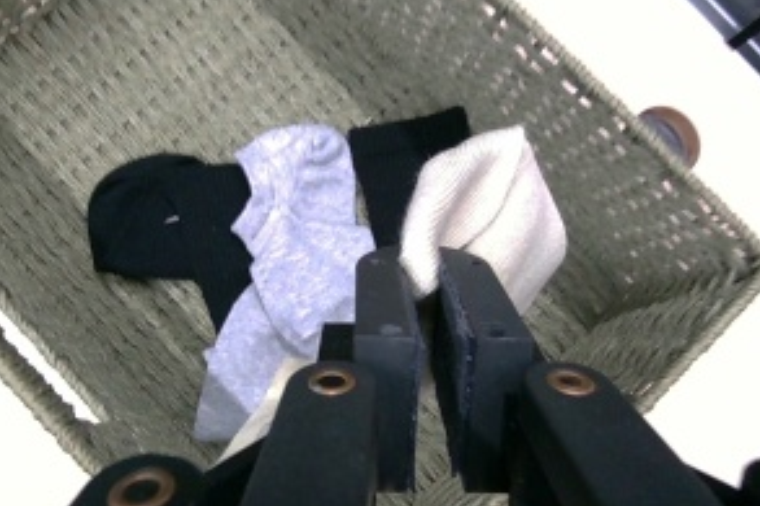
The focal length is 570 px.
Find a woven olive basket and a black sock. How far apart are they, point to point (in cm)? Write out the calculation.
Woven olive basket: pixel (29, 66), depth ≈ 34.4 cm
Black sock: pixel (167, 201), depth ≈ 32.6 cm
Offset in the image plane ≈ 12.5 cm
Depth offset = 34.4 - 32.6 = 1.8 cm
Straight-line distance = sqrt(offset in the image plane^2 + depth offset^2) = sqrt(12.5^2 + 1.8^2) = 12.6 cm
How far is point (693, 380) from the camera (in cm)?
34.9
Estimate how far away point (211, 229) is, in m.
0.323
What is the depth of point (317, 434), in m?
0.063
